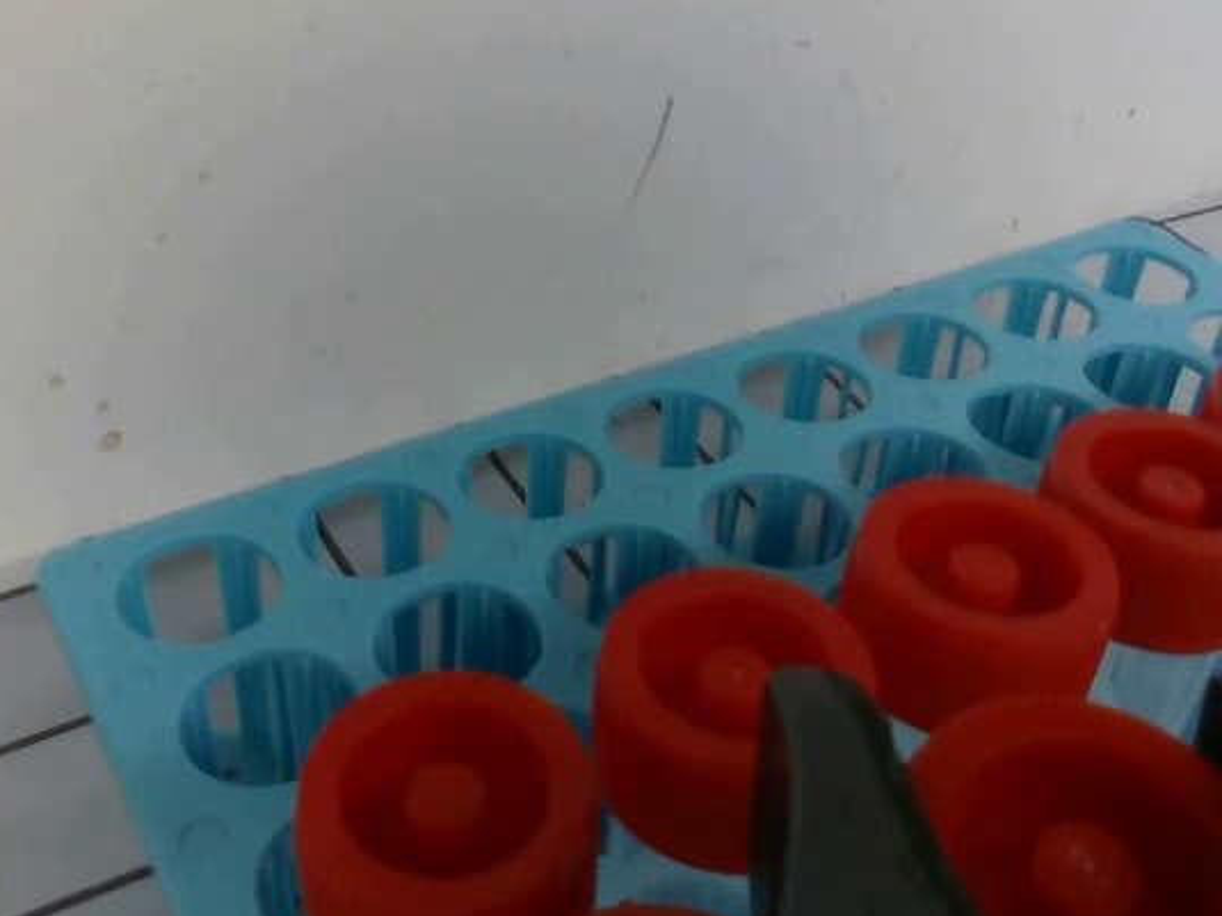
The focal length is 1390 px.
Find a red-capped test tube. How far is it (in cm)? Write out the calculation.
Position in the image: (448, 791)
Endpoints: (295, 817), (597, 817)
Size in the image = 597 - 295 = 302 px
Physical size ~ 2.6 cm
Distance = focal length * physical size / size in the image = 1390 * 2.6 / 302 = 12.0 cm
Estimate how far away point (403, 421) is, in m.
0.347
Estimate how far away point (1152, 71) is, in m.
0.419
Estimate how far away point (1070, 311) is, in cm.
32.6
